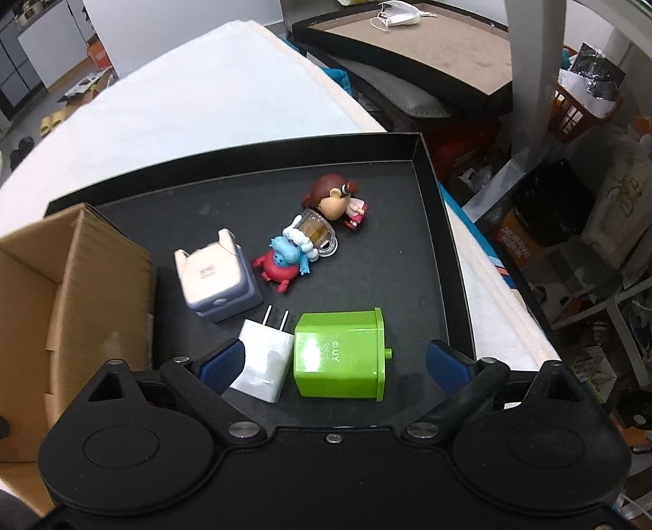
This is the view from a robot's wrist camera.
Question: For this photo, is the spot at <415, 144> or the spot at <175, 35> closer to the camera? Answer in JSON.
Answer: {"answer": "spot at <415, 144>"}

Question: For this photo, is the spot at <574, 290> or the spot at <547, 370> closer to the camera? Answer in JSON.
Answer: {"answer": "spot at <547, 370>"}

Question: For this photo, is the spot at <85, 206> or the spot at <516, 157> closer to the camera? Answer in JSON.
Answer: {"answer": "spot at <85, 206>"}

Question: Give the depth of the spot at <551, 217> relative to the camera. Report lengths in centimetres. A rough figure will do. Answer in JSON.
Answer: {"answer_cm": 47}

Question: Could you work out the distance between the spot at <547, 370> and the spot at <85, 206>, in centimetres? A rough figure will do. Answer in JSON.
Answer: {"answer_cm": 24}

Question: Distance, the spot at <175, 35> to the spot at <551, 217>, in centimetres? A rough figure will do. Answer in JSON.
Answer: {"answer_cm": 161}

